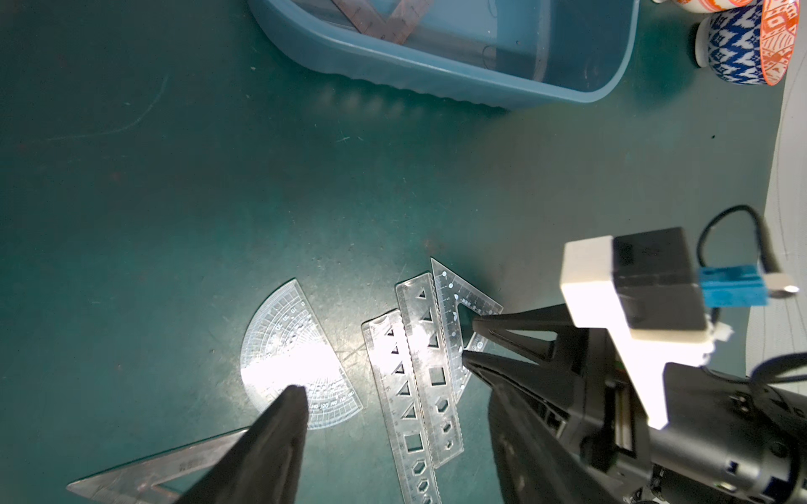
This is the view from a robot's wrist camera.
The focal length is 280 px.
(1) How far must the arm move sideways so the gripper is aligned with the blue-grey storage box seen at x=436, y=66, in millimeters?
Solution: right: 17 millimeters
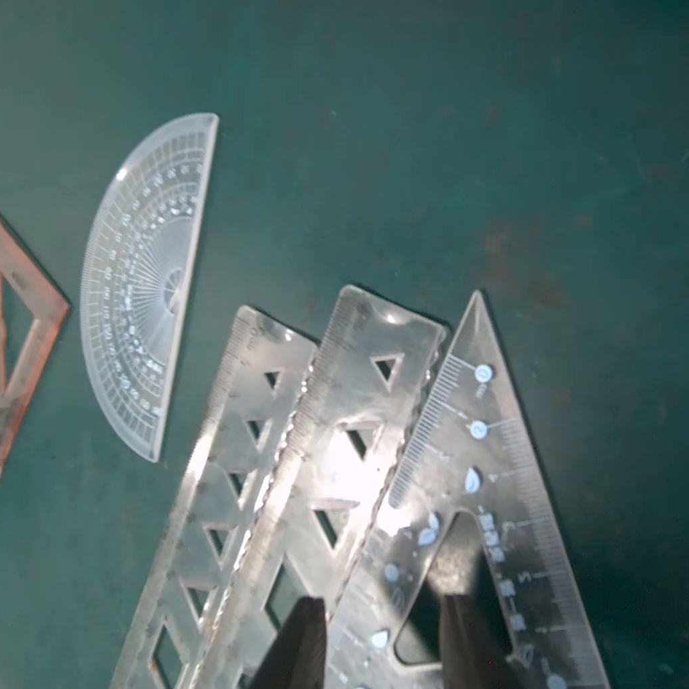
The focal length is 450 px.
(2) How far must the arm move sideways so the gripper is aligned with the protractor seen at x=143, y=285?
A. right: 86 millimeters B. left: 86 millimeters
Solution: B.
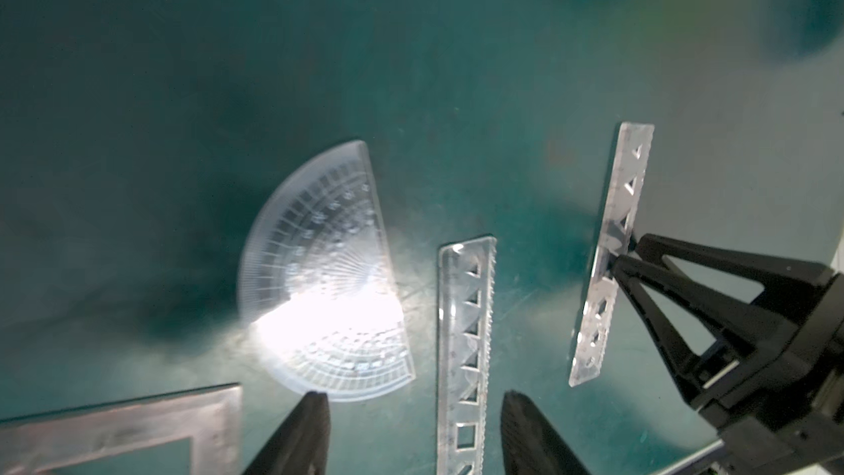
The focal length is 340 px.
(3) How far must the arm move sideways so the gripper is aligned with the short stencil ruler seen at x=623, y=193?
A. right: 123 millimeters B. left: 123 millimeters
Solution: A.
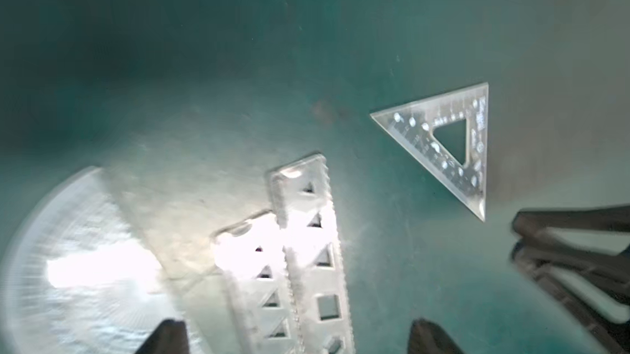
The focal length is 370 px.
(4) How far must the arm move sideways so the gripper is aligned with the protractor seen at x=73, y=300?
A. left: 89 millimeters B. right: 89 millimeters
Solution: A.
